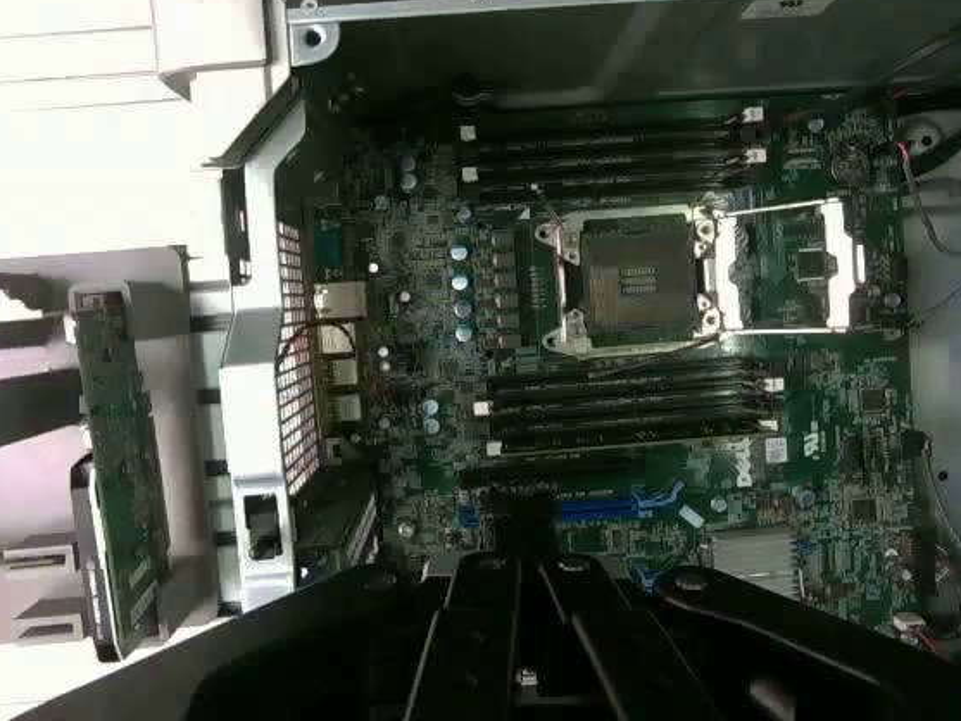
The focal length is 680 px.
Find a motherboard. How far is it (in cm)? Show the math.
Position in the image: (627, 314)
Edge pixels: (601, 109), (619, 564)
Size in the image = √((619 - 601)² + (564 - 109)²) = 455 px
Physical size ≈ 23.9 cm
Depth = focal length × physical size / size in the image = 680 × 23.9 / 455 = 35.7 cm
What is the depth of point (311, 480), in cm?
30.3
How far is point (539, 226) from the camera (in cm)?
35.3
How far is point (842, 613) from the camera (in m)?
0.361
